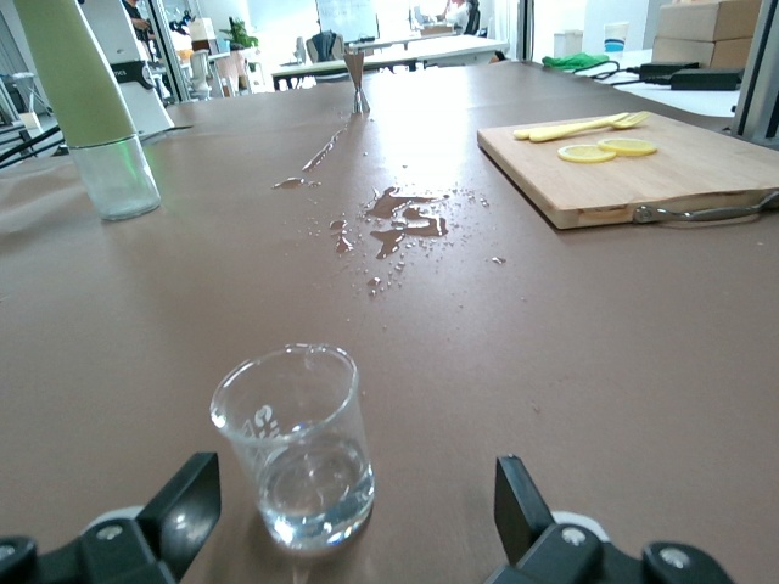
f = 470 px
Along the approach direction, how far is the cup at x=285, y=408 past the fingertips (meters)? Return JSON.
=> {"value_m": 0.031}
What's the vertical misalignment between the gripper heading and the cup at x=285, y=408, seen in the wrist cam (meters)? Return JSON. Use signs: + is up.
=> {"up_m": 0.009}
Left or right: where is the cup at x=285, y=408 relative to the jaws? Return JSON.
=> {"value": "left"}
